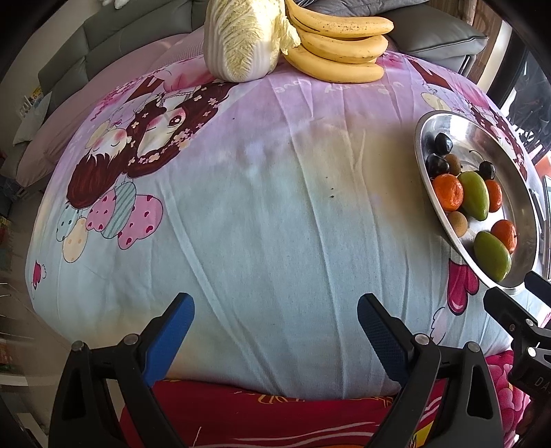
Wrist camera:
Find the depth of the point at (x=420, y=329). 128 millimeters
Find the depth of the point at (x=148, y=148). 228 millimeters
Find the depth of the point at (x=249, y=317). 149 millimeters
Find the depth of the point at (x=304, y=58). 212 millimeters
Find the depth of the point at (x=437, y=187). 149 millimeters
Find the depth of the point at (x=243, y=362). 138 millimeters
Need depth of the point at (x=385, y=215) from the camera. 164 millimeters
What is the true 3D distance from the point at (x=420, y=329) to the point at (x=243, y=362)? 142 millimeters
